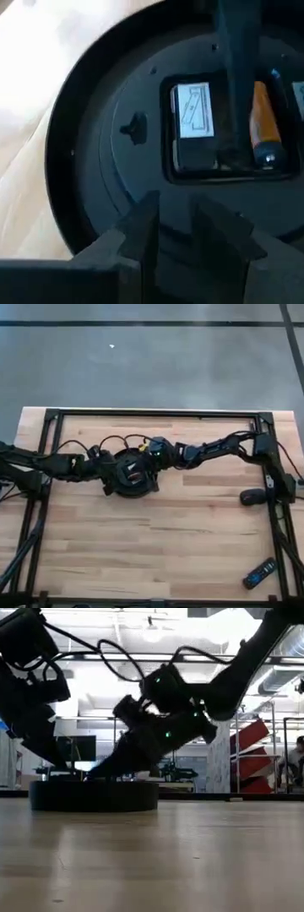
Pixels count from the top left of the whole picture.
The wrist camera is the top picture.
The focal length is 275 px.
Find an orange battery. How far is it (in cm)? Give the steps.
Pixel: (263, 118)
Edge pixels: (250, 129), (276, 124)
Size in pixels = √((276 − 250)² + (129 − 124)²) = 26 px
True size ≈ 1.3 cm
Distance = focal length × true size ÷ size in pixels = 275 × 1.3 ÷ 26 = 13.8 cm
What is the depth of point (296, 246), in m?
0.13
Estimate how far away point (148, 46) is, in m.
0.20
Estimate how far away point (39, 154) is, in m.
0.20
